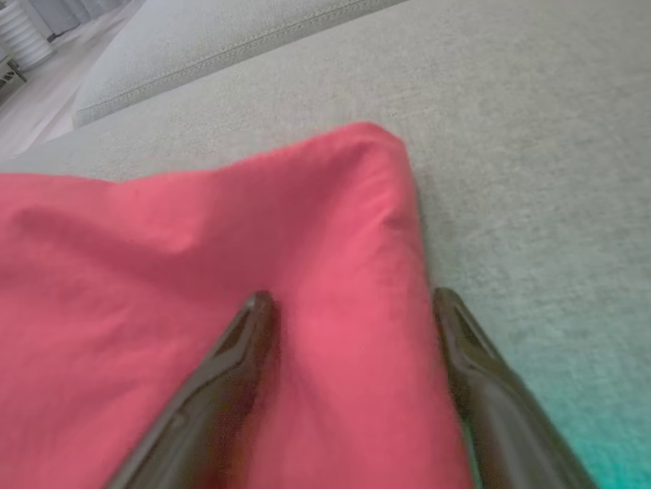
(1) Quick one: depth of pixel [92, 396]?
Solution: 3.4 inches.
(2) checking depth order, pixel [433, 127] or pixel [503, 445] nearer the camera?
Solution: Pixel [503, 445].
(3) How far does pixel [281, 57] sit from pixel [276, 333]?
Solution: 8.5 inches.
(4) Pixel [276, 333] further away than pixel [76, 159]? Reply YES or NO.
Solution: NO.
(5) Length of the straight line joining pixel [503, 445] and pixel [92, 396]?
Solution: 3.3 inches.
(6) Depth check: which is nearer the camera, pixel [281, 57] or pixel [166, 230]?
Solution: Pixel [166, 230].
